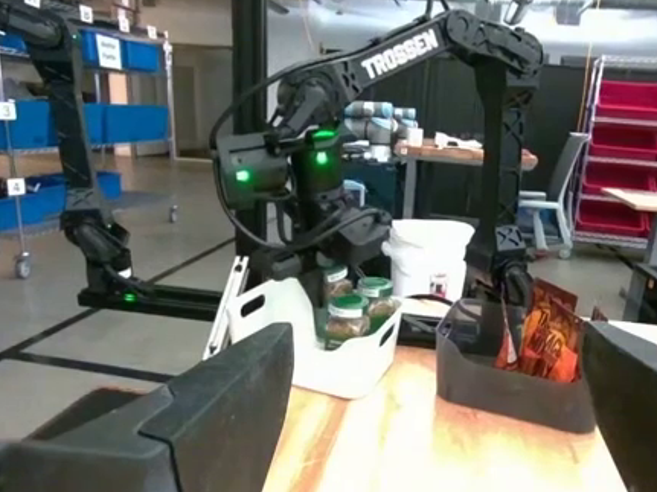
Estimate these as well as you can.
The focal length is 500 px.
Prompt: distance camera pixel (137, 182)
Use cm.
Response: Approx. 483.9 centimetres.

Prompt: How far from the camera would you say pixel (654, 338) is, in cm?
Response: Approx. 54.6 centimetres.

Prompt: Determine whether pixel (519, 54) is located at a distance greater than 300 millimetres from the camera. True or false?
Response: True.

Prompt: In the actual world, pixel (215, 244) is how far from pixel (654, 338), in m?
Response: Approx. 3.535 metres.

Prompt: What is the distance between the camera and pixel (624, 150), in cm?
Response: Approx. 354.8 centimetres.

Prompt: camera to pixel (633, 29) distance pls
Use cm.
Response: Approx. 430.1 centimetres.

